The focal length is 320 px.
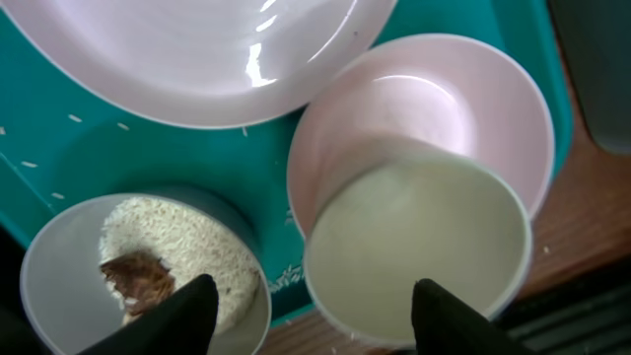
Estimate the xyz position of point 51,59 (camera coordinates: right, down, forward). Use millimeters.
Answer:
(-121, -54, 145)

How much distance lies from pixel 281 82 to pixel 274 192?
0.064 metres

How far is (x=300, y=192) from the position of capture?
0.144 m

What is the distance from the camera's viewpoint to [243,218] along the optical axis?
0.633ft

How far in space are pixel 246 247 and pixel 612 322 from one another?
0.847ft

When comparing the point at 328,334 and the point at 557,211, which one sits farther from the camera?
the point at 328,334

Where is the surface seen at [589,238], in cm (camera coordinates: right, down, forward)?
(18.2, 4.0, 21.1)

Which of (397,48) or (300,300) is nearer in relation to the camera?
(397,48)

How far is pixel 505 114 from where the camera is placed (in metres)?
0.152

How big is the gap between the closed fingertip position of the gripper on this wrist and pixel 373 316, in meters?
0.044

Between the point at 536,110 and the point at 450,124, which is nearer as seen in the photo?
the point at 536,110

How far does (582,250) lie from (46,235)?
31.2cm

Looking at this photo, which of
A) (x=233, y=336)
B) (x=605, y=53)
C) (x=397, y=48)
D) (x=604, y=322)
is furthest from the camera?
(x=604, y=322)

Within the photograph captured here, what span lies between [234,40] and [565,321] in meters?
0.281

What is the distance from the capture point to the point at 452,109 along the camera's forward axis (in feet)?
0.560

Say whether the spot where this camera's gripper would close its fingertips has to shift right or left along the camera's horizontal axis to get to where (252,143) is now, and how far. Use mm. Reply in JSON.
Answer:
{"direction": "left", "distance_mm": 35}

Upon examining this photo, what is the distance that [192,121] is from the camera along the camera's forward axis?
159mm

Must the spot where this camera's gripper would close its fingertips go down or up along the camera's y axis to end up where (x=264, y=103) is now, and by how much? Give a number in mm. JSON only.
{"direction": "up", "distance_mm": 72}

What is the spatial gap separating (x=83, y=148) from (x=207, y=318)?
5.75 inches

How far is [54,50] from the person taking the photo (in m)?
0.146

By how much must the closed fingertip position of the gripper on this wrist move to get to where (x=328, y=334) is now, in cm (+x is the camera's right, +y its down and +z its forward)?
(1.0, 8.0, 13.6)

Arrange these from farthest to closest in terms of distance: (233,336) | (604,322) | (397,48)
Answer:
1. (604,322)
2. (233,336)
3. (397,48)

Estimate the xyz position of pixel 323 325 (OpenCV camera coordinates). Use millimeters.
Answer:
(6, 106, 229)

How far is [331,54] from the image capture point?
159 millimetres

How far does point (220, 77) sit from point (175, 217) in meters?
0.080

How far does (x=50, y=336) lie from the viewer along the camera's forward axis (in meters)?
0.162

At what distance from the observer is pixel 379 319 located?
126 mm
